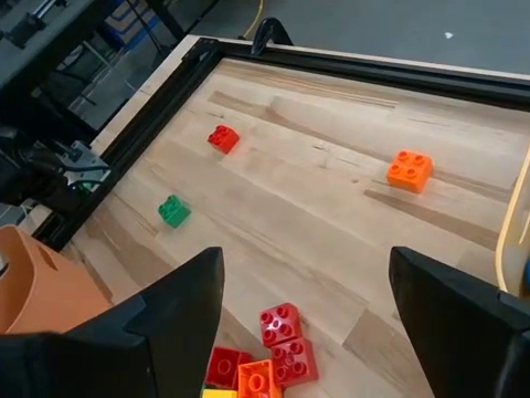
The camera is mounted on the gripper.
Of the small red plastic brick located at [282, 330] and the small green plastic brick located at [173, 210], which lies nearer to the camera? The small red plastic brick.
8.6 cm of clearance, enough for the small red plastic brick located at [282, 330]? Yes.
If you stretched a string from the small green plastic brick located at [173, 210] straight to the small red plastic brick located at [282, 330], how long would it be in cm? 23.1 cm.
